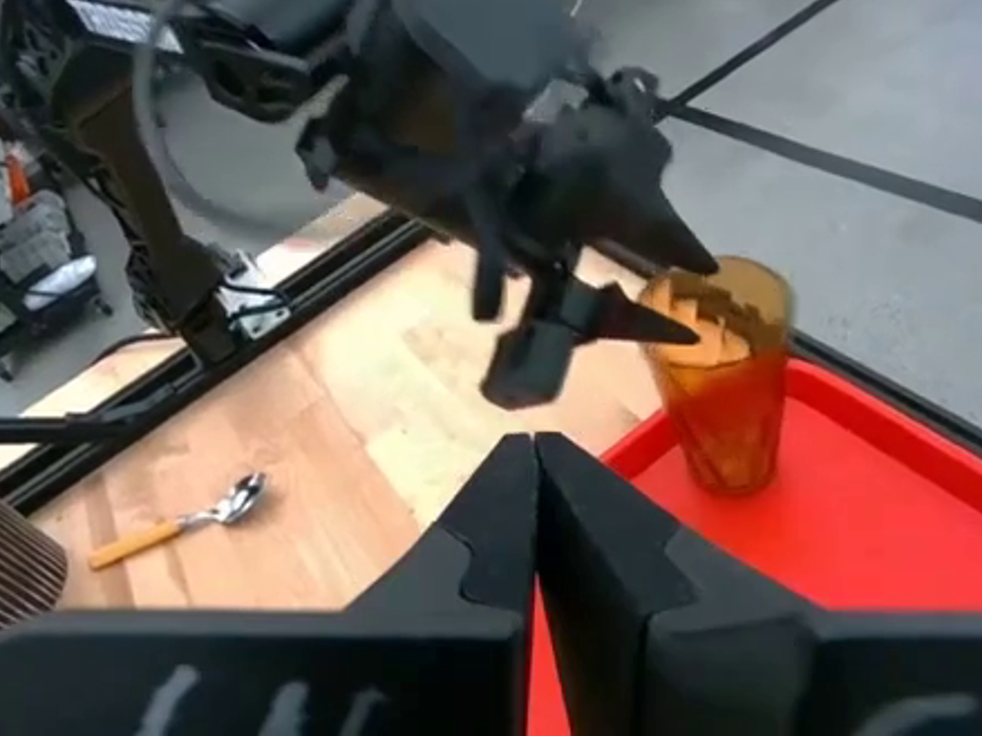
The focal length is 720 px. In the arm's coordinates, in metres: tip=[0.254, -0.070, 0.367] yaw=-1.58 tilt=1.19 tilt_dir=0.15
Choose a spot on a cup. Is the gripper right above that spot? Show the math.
Cup: at (719, 376)
Going straight down, the gripper lands: below the image
Offset right in the image ≈ 0.055 m
Offset up in the image ≈ 0.219 m
Image right, in the arm's axes = (cos(yaw), sin(yaw)) = (cos(-1.58), sin(-1.58)) = (-0.009, -1.000)
Image up, in the arm's axes = (-sin(yaw), cos(yaw)) = (1.000, -0.009)
Move = offset right × image right + offset up × image up = 0.055 × (-0.009, -1.000) + 0.219 × (1.000, -0.009) = (0.219, -0.057) m
Target = tip + move = (0.254, -0.070) + (0.219, -0.057) = (0.473, -0.127) m
Length of the move = √(0.219² + (-0.057)²) = 0.226 m
Lined up (within 0.02 m)? 0.226 ≥ 0.02, so no
